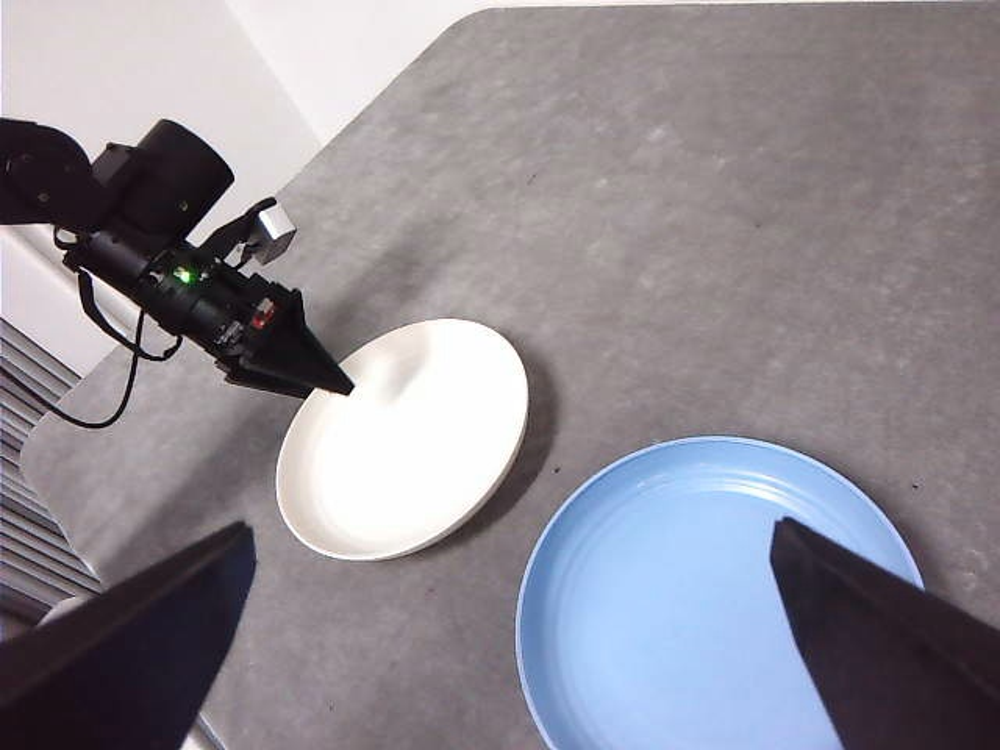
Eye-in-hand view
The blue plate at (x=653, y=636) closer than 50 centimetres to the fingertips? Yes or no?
Yes.

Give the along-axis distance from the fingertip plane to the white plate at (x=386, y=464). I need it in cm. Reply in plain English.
About 34.8 centimetres.

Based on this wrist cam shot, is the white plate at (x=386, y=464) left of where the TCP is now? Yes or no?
Yes.

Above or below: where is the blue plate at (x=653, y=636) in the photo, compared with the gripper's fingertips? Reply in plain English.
The blue plate at (x=653, y=636) appears below the gripper's fingertips in the photo.

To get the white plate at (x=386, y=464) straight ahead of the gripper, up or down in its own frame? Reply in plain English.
Move down.

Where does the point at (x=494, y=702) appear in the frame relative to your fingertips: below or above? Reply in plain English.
The point at (x=494, y=702) appears below the fingertips in the frame.

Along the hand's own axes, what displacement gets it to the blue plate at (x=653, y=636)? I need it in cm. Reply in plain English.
You'd move 7.3 centimetres to the right, 19.0 centimetres down and 19.0 centimetres forward.

